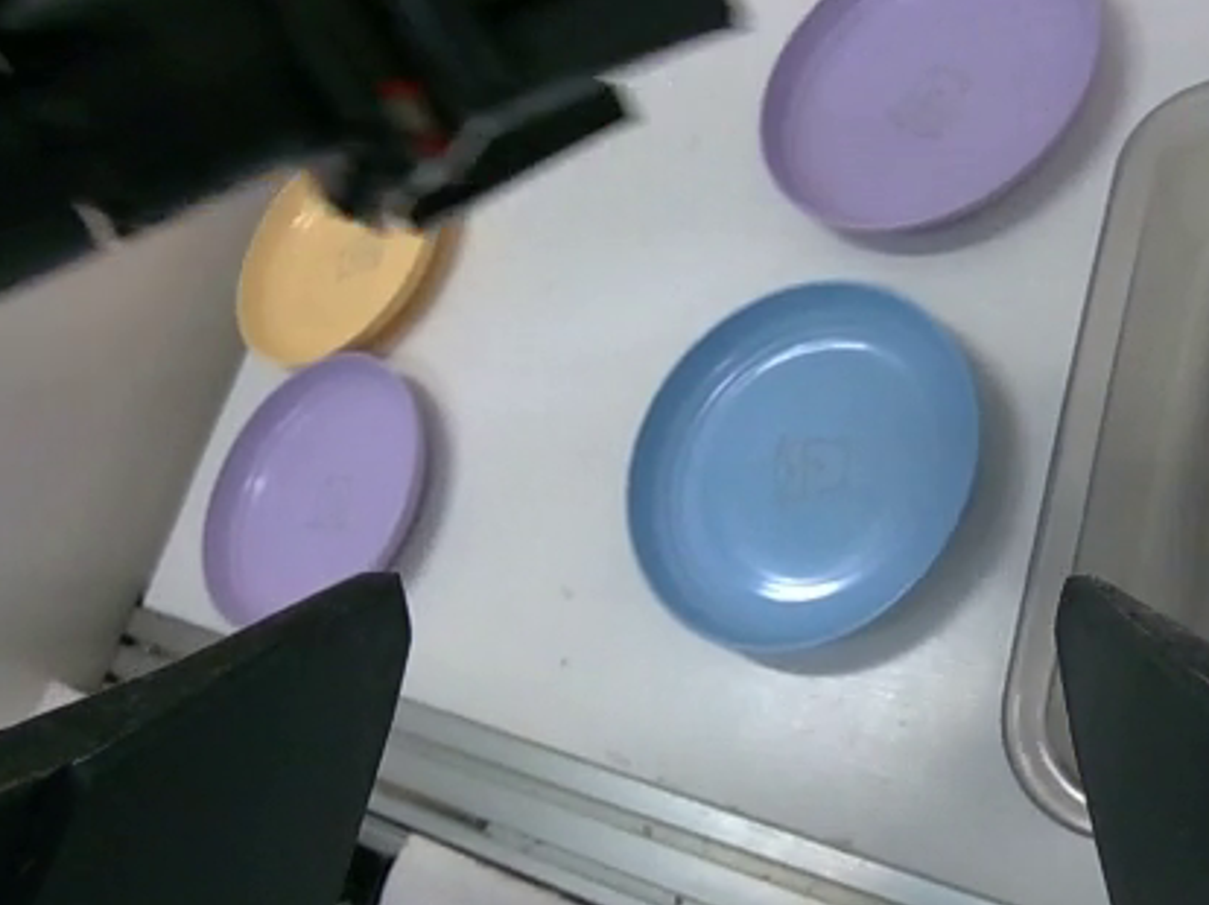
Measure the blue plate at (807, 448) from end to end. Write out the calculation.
True span ≈ 19.9 cm
Edges: (665, 604), (942, 327)
Span in the image = √((942 − 665)² + (604 − 327)²) = 392 px
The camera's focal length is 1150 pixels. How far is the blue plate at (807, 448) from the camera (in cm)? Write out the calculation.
Distance = focal length × true span ÷ span in the image = 1150 × 19.9 ÷ 392 = 58.4 cm
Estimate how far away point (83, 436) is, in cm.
84.2
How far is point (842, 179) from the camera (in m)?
0.657
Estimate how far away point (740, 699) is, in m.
0.573
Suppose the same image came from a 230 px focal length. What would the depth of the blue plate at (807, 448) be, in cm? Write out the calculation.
Distance = focal length × true span ÷ span in the image = 230 × 19.9 ÷ 392 = 11.7 cm
